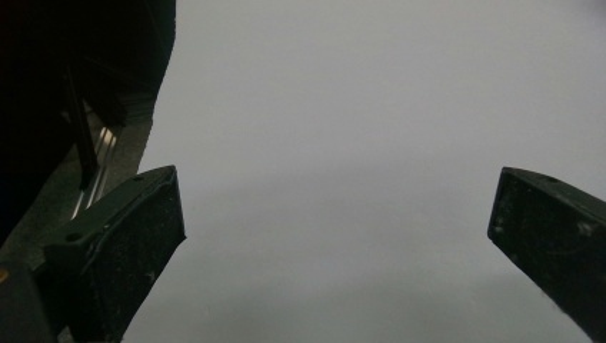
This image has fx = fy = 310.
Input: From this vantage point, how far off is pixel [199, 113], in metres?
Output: Roughly 0.216 m.
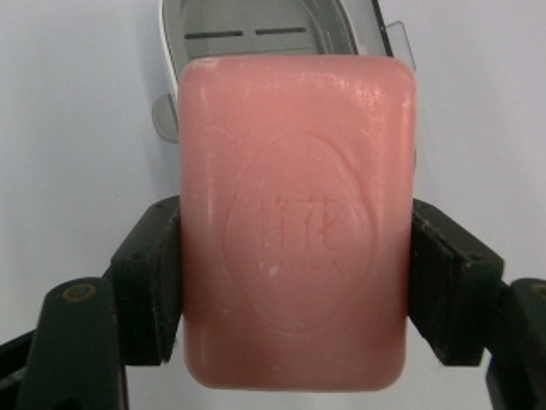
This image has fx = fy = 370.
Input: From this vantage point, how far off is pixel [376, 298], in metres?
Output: Roughly 0.075 m.
